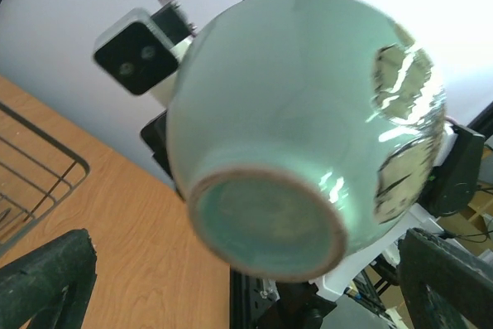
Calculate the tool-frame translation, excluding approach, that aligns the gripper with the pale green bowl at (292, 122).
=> right by 0.015 metres, up by 0.032 metres
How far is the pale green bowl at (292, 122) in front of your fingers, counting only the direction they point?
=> approximately 0.020 metres
